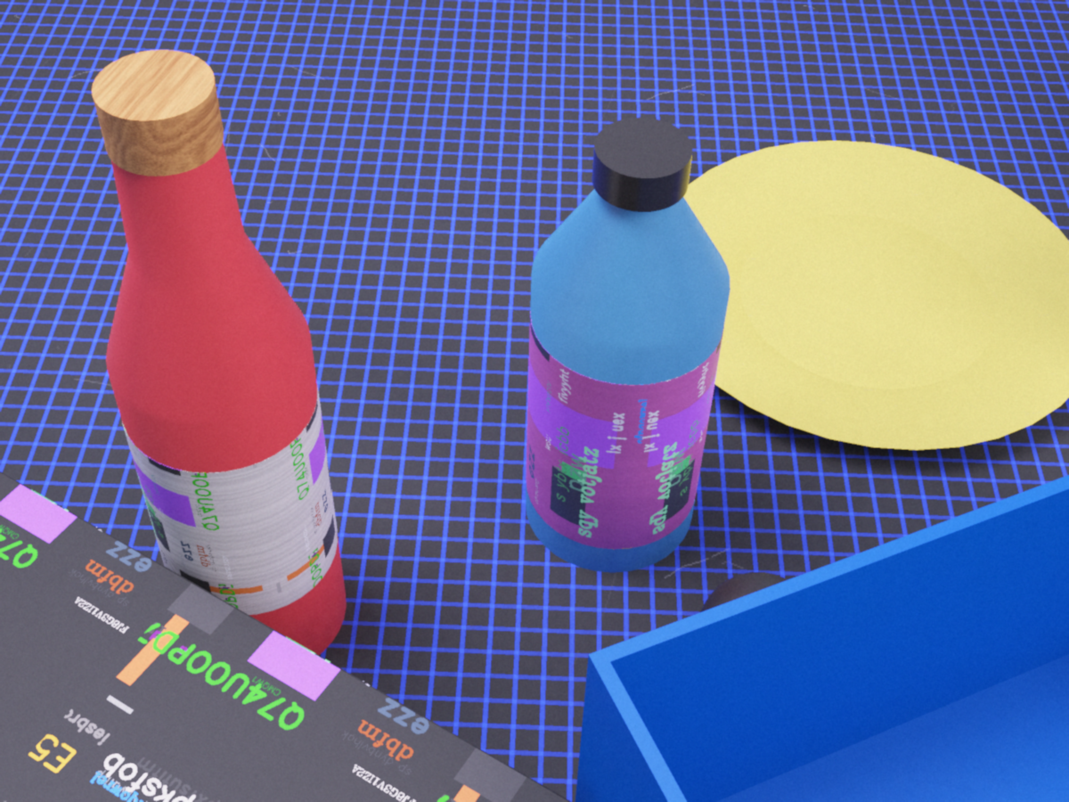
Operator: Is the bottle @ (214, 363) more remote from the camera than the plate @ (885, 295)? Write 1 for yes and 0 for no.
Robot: 0
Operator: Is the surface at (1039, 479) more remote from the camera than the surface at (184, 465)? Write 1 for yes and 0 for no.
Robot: 1
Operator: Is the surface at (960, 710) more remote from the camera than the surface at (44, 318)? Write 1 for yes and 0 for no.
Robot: 0
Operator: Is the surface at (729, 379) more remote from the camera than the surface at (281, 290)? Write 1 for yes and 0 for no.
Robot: 1
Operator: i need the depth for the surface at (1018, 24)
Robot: 796 millimetres
